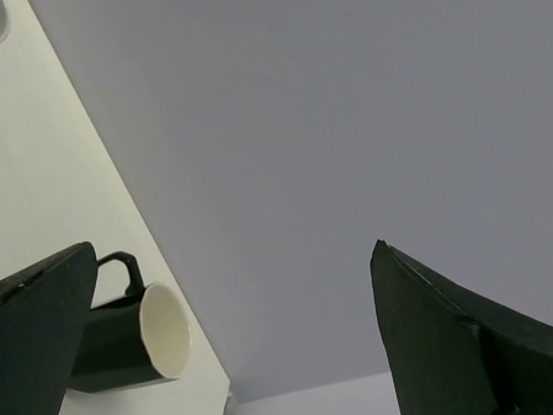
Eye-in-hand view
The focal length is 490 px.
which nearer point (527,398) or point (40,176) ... Point (527,398)
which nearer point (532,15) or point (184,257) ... Point (532,15)
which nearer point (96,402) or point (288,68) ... Point (96,402)
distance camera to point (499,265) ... 0.631 metres
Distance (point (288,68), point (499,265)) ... 0.363 metres
